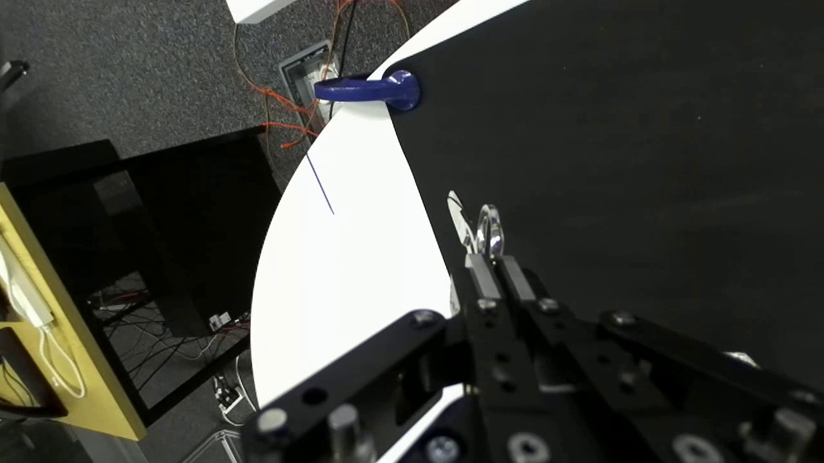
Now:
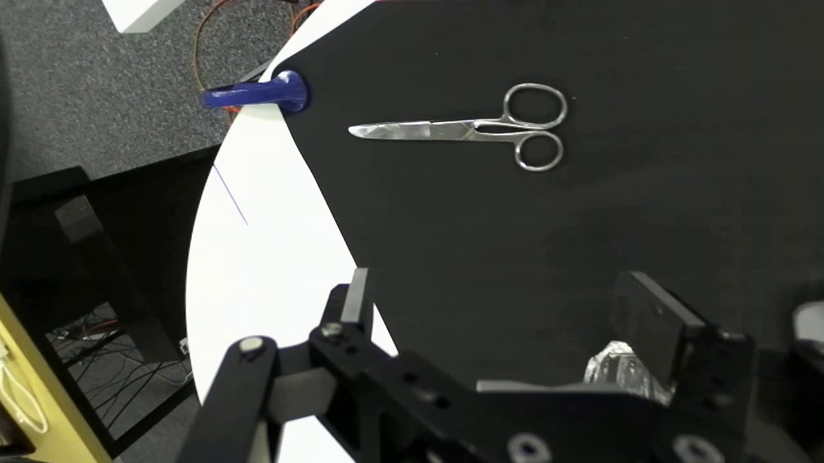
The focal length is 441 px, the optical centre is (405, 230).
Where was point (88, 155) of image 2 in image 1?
[117, 129]
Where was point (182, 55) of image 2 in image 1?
[221, 36]
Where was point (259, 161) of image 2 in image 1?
[357, 154]
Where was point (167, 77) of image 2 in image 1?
[204, 56]
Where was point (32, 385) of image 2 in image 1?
[74, 352]
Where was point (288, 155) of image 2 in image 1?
[388, 151]
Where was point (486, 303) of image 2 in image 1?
[575, 304]
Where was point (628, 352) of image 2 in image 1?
hidden
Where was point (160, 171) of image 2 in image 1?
[197, 150]
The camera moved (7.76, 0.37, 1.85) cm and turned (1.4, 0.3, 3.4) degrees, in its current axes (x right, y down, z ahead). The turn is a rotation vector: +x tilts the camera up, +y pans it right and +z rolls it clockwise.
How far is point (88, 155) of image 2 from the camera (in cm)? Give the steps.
In image 1: (117, 129)
Lens distortion: small
Without the rotation = (117, 129) rotated by (-1.4, -0.3, -3.4) degrees = (110, 157)
Shift in x = 110 − 88 = 22 px
Pixels from centre = 110 − 405 = -295 px
Depth = (focal length × move right − pixels from centre × move ahead) / shift = (441 × 7.76 − (-295) × 1.85) / 22 = (3422.16 − (-545.75)) / 22 = 3967.91 / 22 = 180.4 cm
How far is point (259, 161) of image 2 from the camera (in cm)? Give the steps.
In image 1: (357, 154)
Lens distortion: small
Without the rotation = (357, 154) rotated by (-1.4, -0.3, -3.4) degrees = (351, 168)
Shift in x = 351 − 259 = 92 px
Pixels from centre = 351 − 405 = -54 px
Depth = (focal length × move right − pixels from centre × move ahead) / shift = (441 × 7.76 − (-54) × 1.85) / 92 = (3422.16 − (-99.9)) / 92 = 3522.06 / 92 = 38.3 cm
